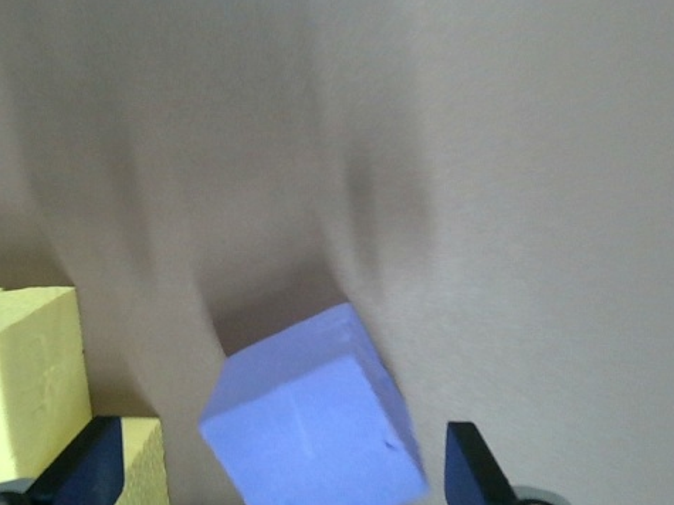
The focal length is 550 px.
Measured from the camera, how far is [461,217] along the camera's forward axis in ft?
0.743

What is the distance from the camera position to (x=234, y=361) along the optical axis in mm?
221

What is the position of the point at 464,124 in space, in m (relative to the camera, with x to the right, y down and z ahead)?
(0.050, -0.051, 0.219)

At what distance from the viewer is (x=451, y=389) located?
24.3 centimetres

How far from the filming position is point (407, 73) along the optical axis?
215 millimetres

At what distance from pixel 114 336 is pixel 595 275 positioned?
0.679 feet

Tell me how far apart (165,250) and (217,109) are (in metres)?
0.063

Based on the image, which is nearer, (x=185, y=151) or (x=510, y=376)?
(x=185, y=151)

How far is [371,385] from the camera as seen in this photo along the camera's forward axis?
0.164 metres

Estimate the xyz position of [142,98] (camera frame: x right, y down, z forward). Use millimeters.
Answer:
(-78, -62, 217)

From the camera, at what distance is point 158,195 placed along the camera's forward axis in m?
0.225

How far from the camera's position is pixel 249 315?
0.236 metres

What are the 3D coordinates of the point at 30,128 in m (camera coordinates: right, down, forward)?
(-0.126, -0.051, 0.219)

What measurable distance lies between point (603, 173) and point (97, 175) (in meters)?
0.206

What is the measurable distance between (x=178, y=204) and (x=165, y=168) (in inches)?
0.63

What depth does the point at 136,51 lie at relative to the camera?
8.39 inches

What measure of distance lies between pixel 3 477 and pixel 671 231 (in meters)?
0.271

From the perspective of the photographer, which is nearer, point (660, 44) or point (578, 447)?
point (660, 44)

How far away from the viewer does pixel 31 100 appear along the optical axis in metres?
0.217

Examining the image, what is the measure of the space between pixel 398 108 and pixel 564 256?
0.092 metres
